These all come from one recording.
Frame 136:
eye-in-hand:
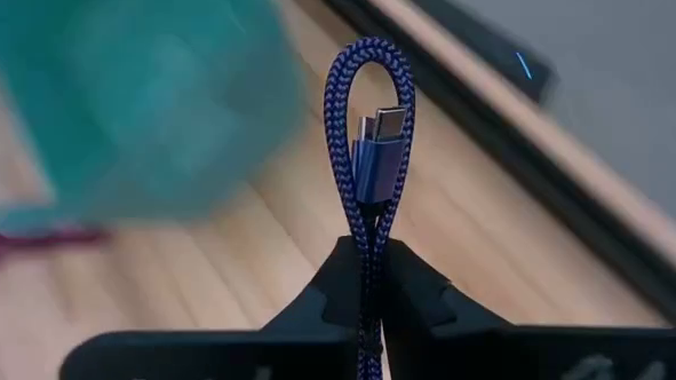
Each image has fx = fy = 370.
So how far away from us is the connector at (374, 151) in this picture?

8.9cm

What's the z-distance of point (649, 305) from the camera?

19.8cm

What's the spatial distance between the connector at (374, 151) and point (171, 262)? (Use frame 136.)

25.4cm

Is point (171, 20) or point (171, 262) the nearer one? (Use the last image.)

Point (171, 262)

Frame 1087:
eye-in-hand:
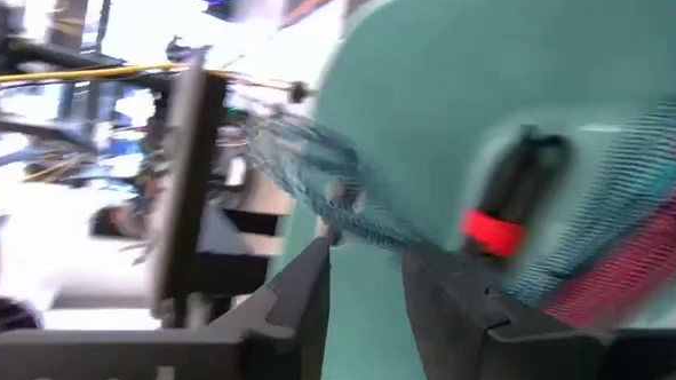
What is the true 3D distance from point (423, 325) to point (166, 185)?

63.0cm

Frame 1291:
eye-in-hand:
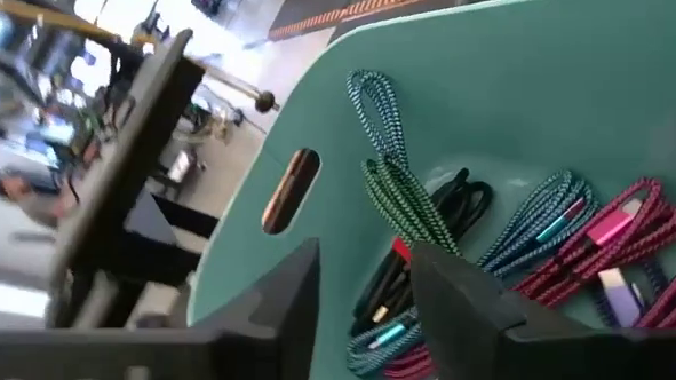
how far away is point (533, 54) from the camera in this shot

13.2cm

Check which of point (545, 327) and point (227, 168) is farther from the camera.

Point (227, 168)

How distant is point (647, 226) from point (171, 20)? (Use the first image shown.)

39.0cm

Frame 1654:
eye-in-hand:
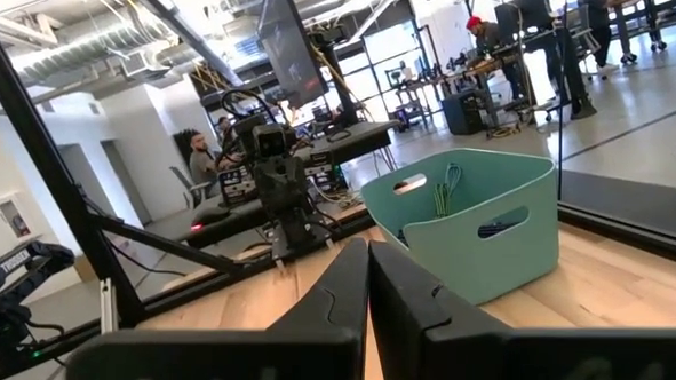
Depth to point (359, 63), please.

497.8cm

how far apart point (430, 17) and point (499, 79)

139.1cm

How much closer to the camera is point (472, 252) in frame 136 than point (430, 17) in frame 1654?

460.4cm

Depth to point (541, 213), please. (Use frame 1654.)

39.1cm

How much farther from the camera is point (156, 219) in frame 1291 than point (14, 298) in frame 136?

44.5cm

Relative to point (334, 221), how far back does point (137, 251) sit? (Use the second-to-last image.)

37.4cm

